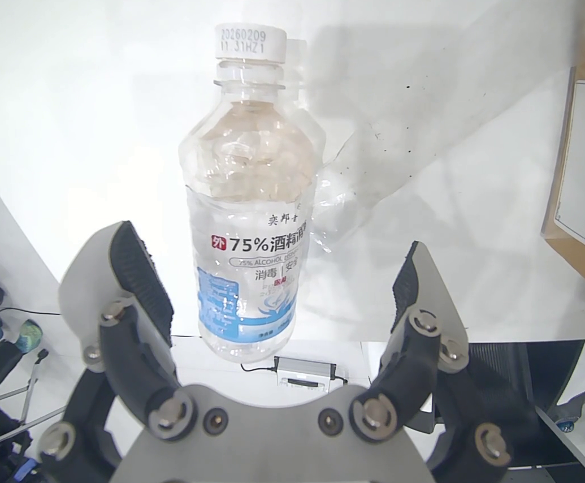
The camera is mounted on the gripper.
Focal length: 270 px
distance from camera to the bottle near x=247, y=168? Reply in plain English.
It's 4.1 in away.
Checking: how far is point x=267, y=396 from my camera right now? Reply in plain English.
55.8 in.
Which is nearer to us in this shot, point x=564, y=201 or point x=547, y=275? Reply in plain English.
Going with point x=564, y=201.
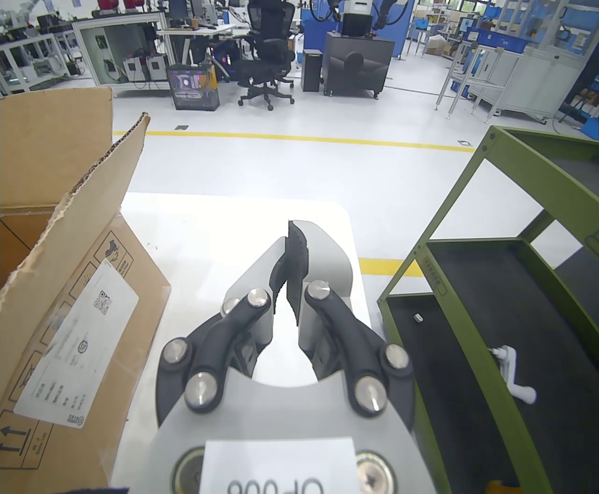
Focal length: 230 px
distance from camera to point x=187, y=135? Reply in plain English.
It's 82.3 in away.
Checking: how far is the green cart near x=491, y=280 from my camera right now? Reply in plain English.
22.8 in.
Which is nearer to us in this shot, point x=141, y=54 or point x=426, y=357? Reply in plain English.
Going with point x=426, y=357.
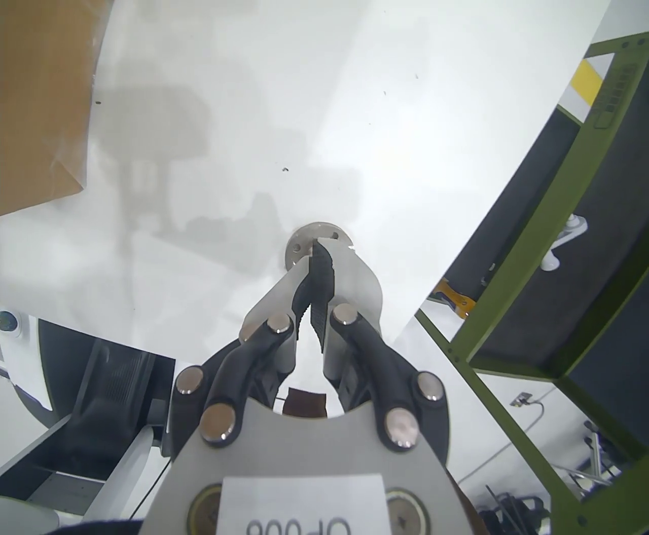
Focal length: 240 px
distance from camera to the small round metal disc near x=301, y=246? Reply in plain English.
It's 7.5 in away.
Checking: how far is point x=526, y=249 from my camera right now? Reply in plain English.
16.8 in.
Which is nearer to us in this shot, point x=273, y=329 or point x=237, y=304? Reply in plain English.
Going with point x=273, y=329.
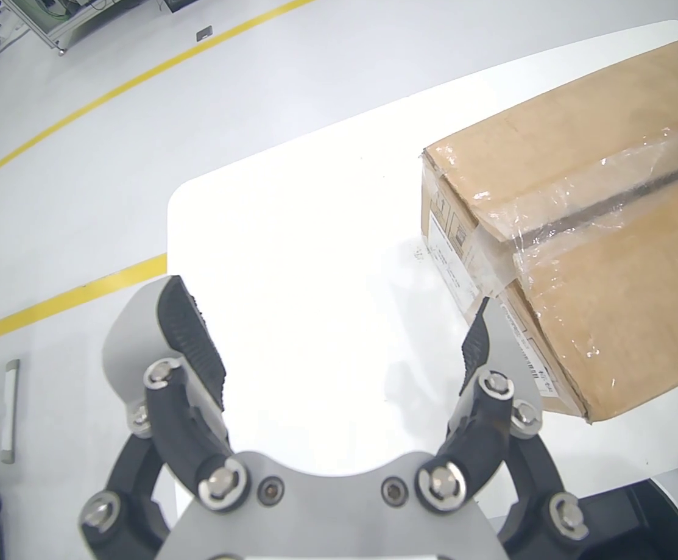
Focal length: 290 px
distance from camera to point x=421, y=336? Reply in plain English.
It's 14.4 in away.
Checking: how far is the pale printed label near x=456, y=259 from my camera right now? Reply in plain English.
11.5 in.
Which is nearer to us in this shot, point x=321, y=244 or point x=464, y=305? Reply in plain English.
Going with point x=464, y=305.
